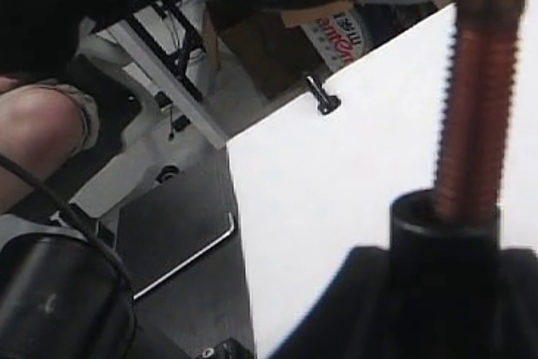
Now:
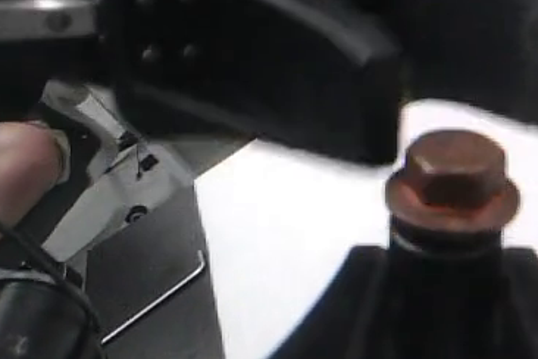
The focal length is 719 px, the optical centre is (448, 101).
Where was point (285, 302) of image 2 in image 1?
[314, 268]
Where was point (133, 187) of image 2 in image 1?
[165, 147]
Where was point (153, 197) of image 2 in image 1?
[185, 158]
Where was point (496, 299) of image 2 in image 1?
on the gripper
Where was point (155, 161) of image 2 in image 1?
[187, 121]
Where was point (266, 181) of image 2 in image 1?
[297, 146]
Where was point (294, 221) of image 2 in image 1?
[324, 187]
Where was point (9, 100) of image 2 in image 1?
moved
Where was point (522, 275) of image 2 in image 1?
on the gripper
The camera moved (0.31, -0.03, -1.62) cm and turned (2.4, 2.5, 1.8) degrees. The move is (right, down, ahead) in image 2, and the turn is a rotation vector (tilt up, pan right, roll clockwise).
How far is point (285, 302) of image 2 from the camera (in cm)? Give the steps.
In image 1: (314, 268)
Lens distortion: small
Without the rotation = (314, 268) rotated by (-2.4, -2.5, -1.8) degrees = (286, 306)
Shift in y = 306 - 302 = 4 px, too small to triangulate
Estimated depth ~ 55.5 cm
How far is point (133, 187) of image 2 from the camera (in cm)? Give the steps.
In image 1: (165, 147)
Lens distortion: small
Without the rotation = (165, 147) rotated by (-2.4, -2.5, -1.8) degrees = (129, 188)
Shift in x = 129 - 133 = -4 px, too small to triangulate
Estimated depth ~ 216.1 cm
